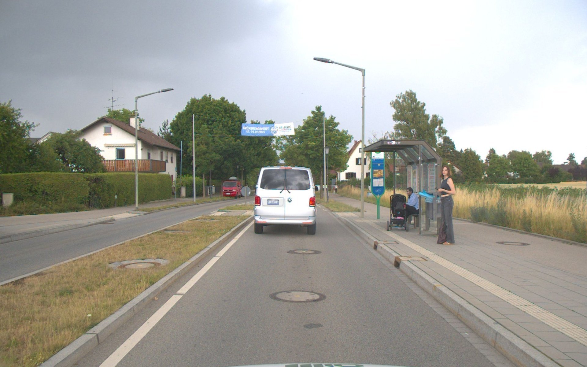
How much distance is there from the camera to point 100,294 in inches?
248

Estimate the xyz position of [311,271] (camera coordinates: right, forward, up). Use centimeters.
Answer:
(23, 875, -153)

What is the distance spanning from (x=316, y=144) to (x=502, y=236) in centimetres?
3104

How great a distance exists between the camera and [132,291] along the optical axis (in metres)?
6.32

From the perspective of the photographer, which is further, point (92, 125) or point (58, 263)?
point (92, 125)

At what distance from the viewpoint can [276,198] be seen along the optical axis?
1393 cm

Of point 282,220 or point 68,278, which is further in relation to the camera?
point 282,220

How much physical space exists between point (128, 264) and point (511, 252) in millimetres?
7602

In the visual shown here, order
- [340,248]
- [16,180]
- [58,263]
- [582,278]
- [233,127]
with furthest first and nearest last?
[233,127] → [16,180] → [340,248] → [58,263] → [582,278]

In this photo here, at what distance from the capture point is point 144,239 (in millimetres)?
12560

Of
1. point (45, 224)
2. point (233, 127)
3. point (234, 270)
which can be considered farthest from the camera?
point (233, 127)

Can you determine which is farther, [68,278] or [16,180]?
[16,180]

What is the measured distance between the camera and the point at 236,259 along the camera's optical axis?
9896mm

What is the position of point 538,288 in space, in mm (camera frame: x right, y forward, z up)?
(3232, 6643, -1383)

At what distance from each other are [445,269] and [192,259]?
4.45 metres

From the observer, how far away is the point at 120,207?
103 ft

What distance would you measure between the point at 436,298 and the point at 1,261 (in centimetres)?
883

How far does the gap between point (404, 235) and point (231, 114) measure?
5753 centimetres

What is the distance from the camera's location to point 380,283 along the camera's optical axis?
765cm

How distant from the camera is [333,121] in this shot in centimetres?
4583

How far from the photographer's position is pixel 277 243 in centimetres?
1264

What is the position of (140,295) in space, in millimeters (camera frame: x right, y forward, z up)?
(-2003, 6275, -1391)

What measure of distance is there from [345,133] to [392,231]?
1667 inches
